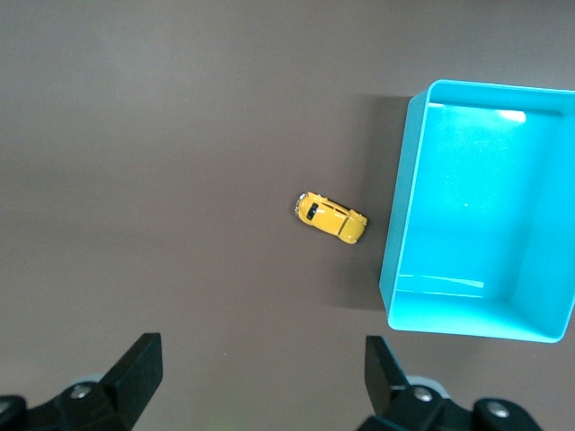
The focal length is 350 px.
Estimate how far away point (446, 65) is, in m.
0.479
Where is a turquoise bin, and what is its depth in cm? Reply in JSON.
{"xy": [480, 255], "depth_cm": 54.1}
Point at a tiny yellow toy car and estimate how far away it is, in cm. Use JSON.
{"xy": [318, 211], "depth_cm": 50.5}
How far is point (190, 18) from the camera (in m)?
0.472
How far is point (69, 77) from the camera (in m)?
0.494
